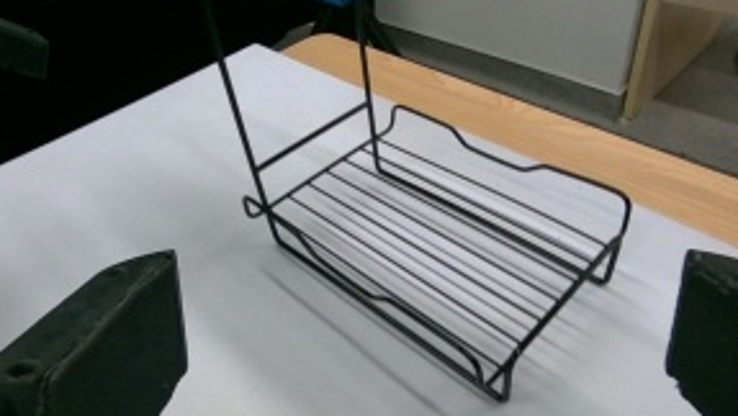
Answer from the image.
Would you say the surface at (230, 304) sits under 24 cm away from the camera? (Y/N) N
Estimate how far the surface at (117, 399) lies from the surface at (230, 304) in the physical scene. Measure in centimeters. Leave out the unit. 30.2
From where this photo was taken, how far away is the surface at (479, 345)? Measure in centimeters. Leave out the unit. 31.7
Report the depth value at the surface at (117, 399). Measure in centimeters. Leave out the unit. 7.0
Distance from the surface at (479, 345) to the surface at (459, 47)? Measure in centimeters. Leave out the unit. 160.7
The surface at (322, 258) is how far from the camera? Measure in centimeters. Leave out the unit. 38.6
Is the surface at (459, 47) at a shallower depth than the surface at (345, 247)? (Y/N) N
